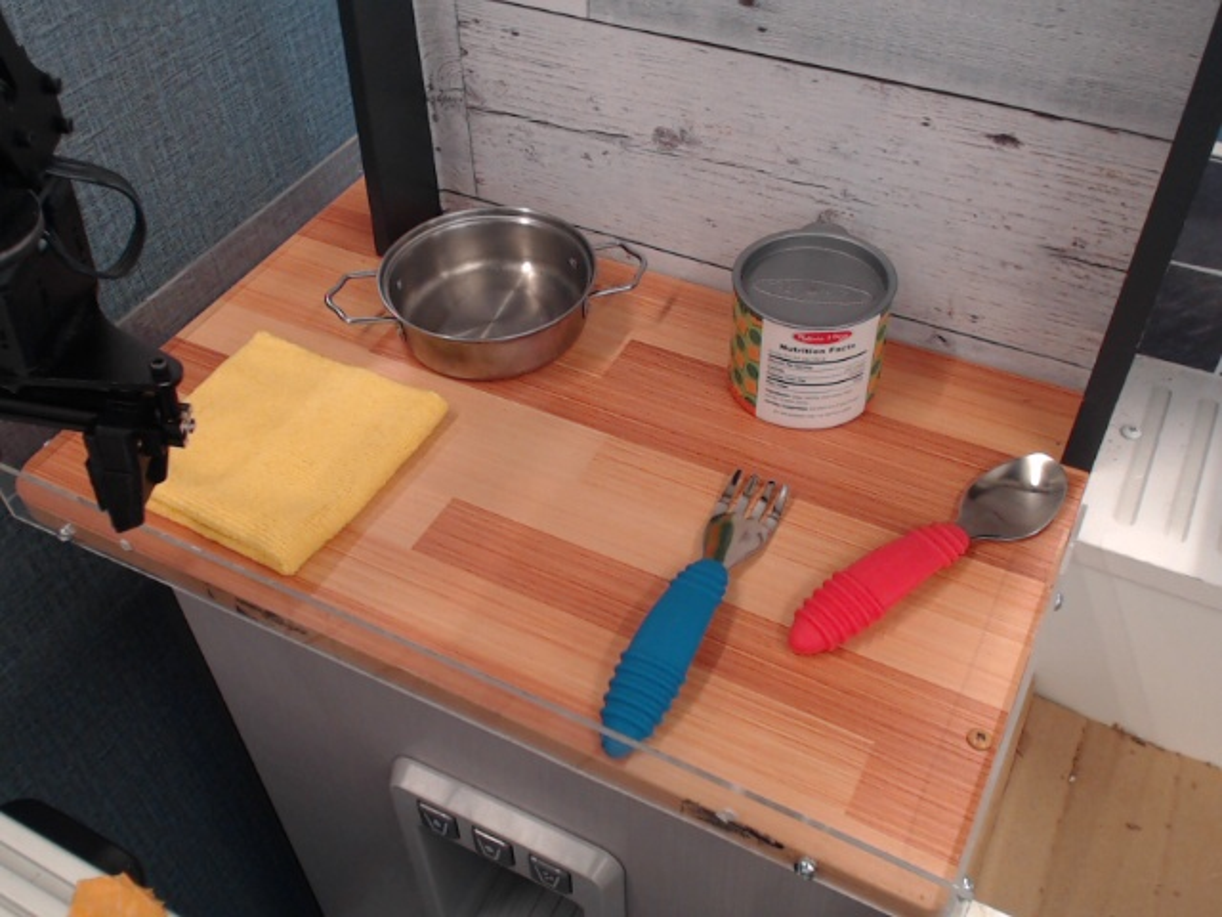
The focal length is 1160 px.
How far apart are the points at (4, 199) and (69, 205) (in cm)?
3.4
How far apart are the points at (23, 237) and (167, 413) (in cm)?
6.6
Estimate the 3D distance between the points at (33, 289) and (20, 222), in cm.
2.3
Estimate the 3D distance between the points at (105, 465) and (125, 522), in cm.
3.0
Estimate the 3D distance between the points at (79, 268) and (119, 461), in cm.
5.8
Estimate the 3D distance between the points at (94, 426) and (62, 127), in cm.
8.5
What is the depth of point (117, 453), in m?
0.344
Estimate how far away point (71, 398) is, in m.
0.349
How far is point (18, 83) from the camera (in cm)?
28.6
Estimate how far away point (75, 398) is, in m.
0.349
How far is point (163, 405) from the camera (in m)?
0.344
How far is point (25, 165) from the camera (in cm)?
29.3
